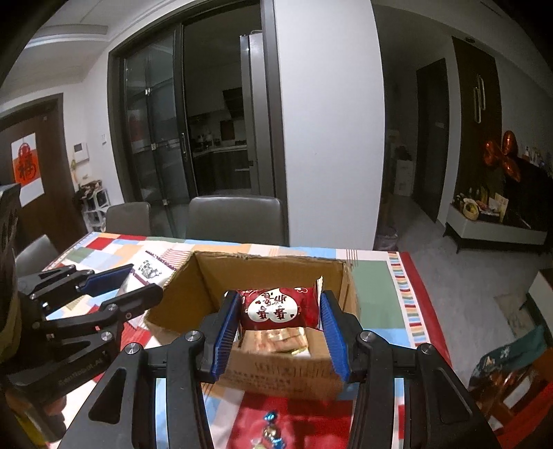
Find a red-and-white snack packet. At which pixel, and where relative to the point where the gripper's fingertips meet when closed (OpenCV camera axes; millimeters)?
(280, 307), offset (-1, 1, -18)

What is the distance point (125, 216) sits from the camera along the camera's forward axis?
30.62 inches

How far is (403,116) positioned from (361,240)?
2.63 meters

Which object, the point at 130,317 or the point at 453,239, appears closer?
the point at 130,317

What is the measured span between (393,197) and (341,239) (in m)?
2.12

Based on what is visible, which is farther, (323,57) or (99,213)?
(99,213)

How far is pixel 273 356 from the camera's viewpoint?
0.17 m

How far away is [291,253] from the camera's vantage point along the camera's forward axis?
1.859 feet

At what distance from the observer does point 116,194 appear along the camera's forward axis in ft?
5.31

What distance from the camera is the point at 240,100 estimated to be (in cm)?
291.2

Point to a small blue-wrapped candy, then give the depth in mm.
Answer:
(271,416), 209 mm

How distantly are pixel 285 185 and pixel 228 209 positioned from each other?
0.69 m

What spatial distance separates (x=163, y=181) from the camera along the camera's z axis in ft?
5.21

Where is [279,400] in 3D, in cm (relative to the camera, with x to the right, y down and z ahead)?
(-0.1, 23.4, 24.1)

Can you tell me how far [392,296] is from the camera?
0.40 meters

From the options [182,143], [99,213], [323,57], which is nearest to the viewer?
[323,57]

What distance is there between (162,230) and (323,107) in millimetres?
1757

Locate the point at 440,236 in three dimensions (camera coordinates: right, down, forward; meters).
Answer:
(1.801, -0.014, 1.892)

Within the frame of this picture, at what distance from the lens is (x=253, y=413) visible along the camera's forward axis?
8.77 inches
